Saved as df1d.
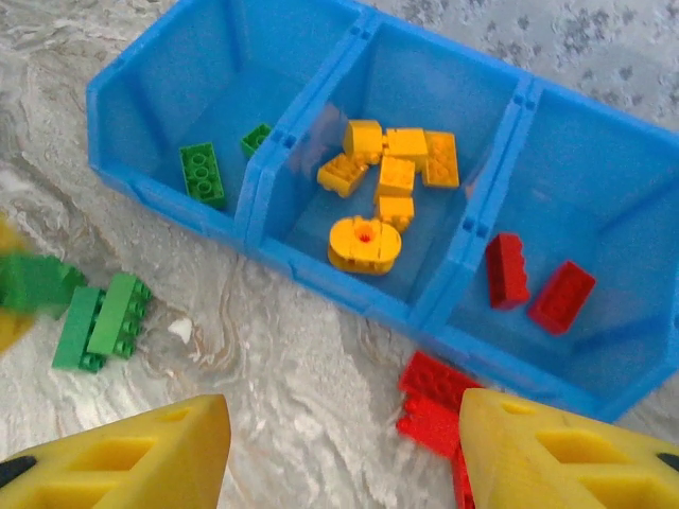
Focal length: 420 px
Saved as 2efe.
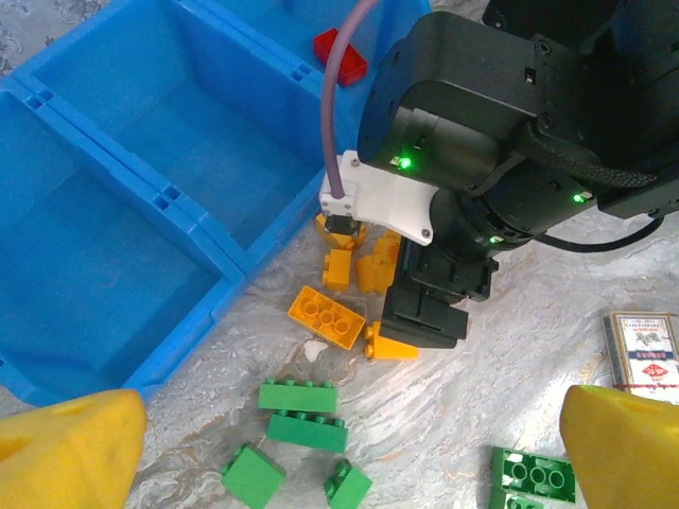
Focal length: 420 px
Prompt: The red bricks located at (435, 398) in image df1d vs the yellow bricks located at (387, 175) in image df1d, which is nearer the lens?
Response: The red bricks

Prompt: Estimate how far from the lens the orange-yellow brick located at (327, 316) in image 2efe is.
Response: About 37.6 cm

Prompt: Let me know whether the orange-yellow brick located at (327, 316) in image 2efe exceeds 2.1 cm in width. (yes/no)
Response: Yes

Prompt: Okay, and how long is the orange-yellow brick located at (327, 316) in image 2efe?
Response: About 6.5 cm

